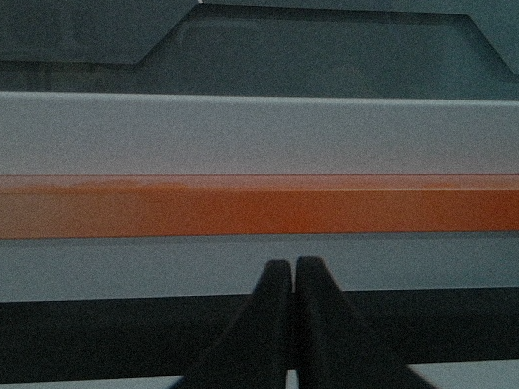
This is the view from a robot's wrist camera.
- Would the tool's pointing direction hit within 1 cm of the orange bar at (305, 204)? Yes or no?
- No
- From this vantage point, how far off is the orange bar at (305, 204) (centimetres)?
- Roughly 21 cm
